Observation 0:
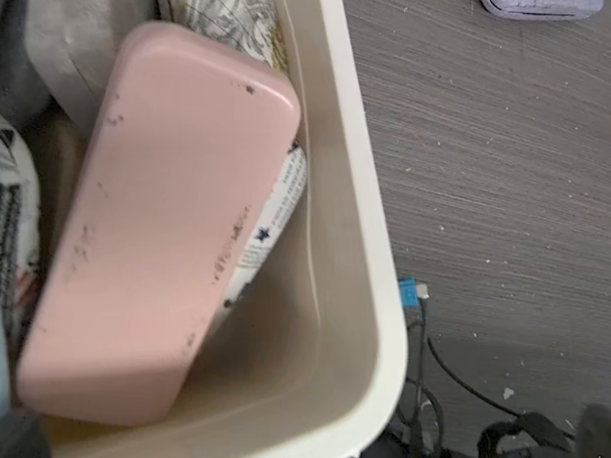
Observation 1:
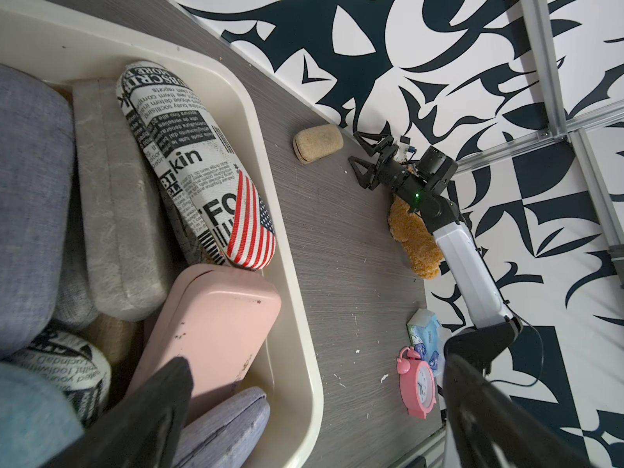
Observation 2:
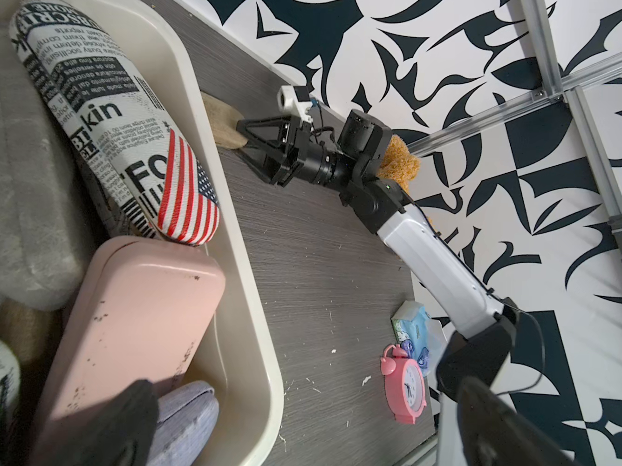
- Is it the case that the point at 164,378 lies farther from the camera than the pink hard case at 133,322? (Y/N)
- Y
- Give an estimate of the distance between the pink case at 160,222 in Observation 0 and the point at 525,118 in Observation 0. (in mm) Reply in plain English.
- Somewhere around 441 millimetres.
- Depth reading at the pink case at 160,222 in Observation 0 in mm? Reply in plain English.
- Approximately 187 millimetres.
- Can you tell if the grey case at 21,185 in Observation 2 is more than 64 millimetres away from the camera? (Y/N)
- Y
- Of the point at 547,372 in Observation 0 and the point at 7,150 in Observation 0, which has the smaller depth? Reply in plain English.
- The point at 7,150 in Observation 0 is closest.
